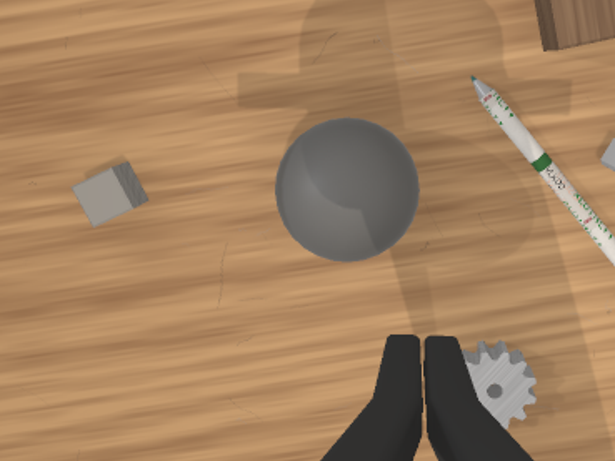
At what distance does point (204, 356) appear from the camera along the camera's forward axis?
1.257 feet

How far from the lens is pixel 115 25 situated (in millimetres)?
346

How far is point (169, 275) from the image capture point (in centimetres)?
37.4

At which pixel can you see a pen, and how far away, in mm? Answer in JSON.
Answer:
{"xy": [559, 183], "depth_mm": 325}

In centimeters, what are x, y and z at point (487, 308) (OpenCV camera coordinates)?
(9.5, 4.1, 35.5)

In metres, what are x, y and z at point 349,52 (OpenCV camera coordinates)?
(0.021, -0.089, 0.333)

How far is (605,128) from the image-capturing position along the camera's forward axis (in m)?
0.324

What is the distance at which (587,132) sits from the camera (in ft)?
1.069

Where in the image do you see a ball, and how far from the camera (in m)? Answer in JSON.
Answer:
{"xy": [347, 190], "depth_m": 0.283}

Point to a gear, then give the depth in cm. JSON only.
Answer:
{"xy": [500, 380], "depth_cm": 34.8}

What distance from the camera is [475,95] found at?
0.329 meters

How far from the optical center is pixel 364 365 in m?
0.372

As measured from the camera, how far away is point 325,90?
1.113 ft

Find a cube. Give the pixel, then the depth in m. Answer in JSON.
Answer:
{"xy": [110, 193], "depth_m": 0.344}
